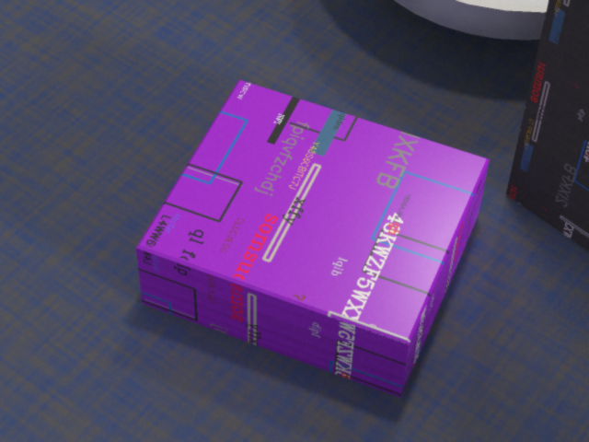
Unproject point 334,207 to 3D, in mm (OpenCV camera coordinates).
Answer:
(12, -4, 419)

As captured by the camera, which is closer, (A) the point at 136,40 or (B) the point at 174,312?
(B) the point at 174,312

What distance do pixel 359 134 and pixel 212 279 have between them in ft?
0.229

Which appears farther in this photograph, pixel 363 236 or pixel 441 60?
pixel 441 60

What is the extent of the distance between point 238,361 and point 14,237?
0.282 feet

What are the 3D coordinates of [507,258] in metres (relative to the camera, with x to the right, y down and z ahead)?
(0.068, 0.012, 0.446)

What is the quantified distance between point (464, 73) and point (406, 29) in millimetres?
29

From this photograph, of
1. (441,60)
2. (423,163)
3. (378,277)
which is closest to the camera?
(378,277)

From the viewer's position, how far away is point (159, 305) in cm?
42.8

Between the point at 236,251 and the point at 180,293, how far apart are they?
2.3 cm

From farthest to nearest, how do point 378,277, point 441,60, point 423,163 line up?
point 441,60 → point 423,163 → point 378,277

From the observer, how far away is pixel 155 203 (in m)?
0.457

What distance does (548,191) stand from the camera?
0.444 metres

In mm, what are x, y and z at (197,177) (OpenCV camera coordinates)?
(-29, -13, 425)

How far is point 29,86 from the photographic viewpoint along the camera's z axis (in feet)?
1.602

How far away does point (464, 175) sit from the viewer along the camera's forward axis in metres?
0.428

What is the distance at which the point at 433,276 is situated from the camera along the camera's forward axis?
0.404 meters

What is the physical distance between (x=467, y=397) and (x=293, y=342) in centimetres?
5.4

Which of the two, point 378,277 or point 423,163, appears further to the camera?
point 423,163

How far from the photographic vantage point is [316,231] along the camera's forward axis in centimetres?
41.3

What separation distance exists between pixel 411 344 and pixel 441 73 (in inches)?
5.25

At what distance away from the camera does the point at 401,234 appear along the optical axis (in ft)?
1.356

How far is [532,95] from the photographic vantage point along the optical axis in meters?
0.423
